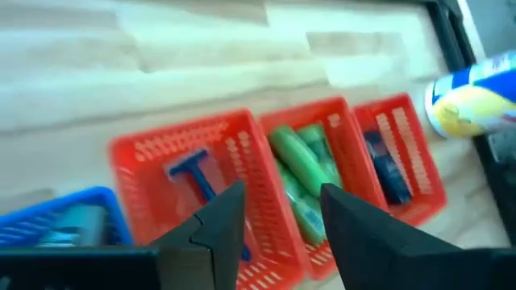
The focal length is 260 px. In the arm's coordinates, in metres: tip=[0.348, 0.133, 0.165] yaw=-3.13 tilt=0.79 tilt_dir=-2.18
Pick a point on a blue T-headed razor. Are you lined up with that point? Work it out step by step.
Blue T-headed razor: pixel (194, 172)
Where the gripper would land, going straight down: (180, 208)
Gap right in the image: about 0.008 m
Gap up in the image: about 0.034 m
Image right, in the arm's axes = (cos(yaw), sin(yaw)) = (cos(-3.13), sin(-3.13)) = (-1.000, -0.012)
Image up, in the arm's axes = (-sin(yaw), cos(yaw)) = (0.012, -1.000)
Move = gap right * image right + gap up * image up = 0.008 * (-1.000, -0.012) + 0.034 * (0.012, -1.000) = (-0.008, -0.034) m
Target = tip + move = (0.348, 0.133) + (-0.008, -0.034) = (0.340, 0.099) m
Distance to move = sqrt((-0.008)^2 + (-0.034)^2) = 0.035 m
Lined up (within 0.02 m)? 0.035 >= 0.02, so no
